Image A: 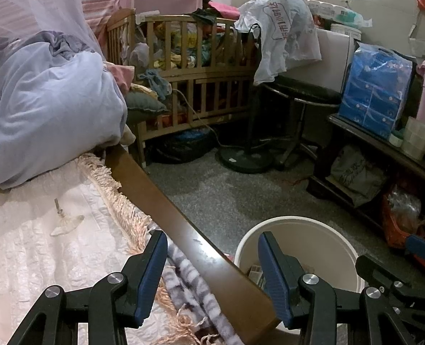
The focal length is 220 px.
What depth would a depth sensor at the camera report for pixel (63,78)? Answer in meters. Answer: 0.365 meters
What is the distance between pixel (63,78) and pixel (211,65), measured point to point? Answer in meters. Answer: 0.874 meters
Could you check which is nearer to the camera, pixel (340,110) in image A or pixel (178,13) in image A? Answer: pixel (340,110) in image A
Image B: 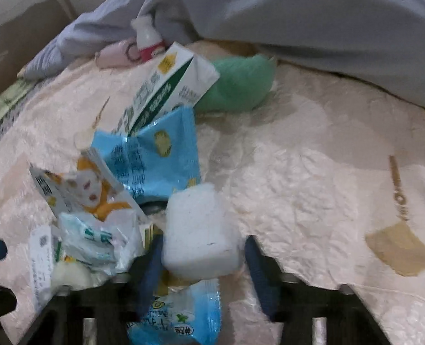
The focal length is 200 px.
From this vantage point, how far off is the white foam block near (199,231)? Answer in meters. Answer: 0.103 meters
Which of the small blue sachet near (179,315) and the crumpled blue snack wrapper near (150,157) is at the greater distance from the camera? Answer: the crumpled blue snack wrapper
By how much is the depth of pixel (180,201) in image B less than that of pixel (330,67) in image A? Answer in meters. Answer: 0.831 meters
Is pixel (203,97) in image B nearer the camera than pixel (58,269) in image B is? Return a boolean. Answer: false
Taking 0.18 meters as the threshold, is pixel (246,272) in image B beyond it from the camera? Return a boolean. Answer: false
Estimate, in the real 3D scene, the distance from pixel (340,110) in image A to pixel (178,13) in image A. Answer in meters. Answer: 1.042 meters
